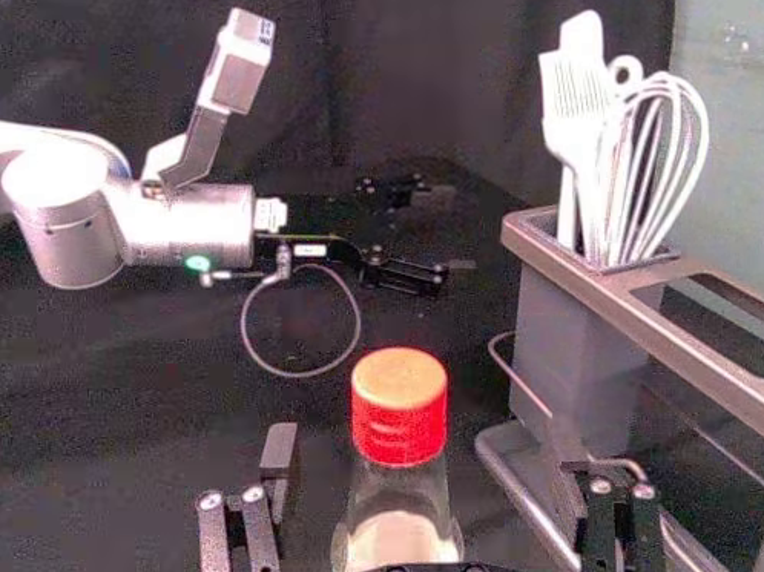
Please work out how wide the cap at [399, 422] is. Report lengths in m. I'd put it at 0.028 m.
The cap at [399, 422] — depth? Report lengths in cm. About 17.0 cm from the camera.
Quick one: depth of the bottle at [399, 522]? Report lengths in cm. Maybe 18.1 cm.
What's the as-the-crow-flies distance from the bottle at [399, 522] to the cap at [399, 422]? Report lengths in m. Close to 0.036 m.
